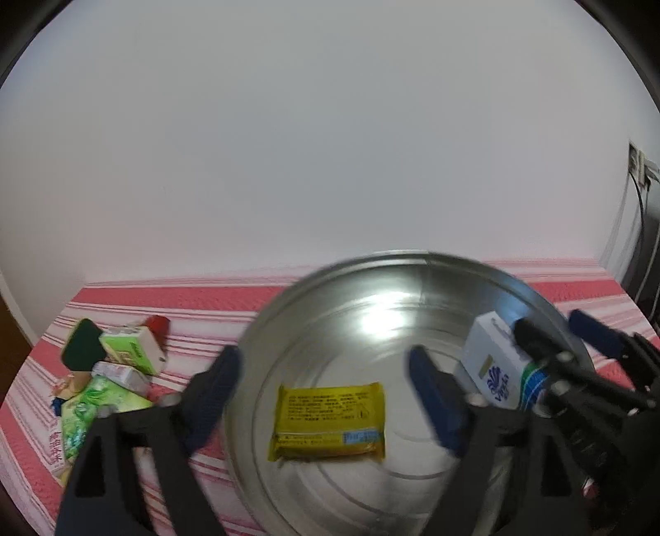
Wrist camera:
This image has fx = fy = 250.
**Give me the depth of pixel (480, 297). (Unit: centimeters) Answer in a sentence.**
The range from the camera to pixel (480, 297) is 22.3 centimeters.

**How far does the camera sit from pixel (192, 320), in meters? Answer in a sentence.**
The camera sees pixel (192, 320) at a depth of 0.291 meters.

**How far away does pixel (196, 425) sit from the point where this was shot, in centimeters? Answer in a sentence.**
Measured from the camera, pixel (196, 425) is 6.7 centimeters away.

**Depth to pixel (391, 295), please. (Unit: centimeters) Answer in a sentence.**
The camera sees pixel (391, 295) at a depth of 25.0 centimeters.

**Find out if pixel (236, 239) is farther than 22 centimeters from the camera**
yep

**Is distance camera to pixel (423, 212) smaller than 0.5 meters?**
yep

